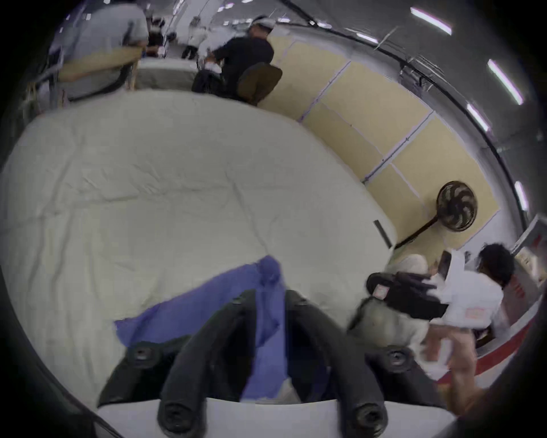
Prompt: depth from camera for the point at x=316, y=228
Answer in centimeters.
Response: About 44.6cm.

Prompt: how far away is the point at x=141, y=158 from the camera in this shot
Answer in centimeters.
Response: About 28.4cm.

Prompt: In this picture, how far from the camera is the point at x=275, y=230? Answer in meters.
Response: About 0.367m.

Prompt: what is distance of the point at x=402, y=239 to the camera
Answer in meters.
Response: About 1.099m.

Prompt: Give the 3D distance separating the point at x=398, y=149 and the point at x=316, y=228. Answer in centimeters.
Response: About 122.6cm.

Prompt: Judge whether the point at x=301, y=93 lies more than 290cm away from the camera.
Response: No.

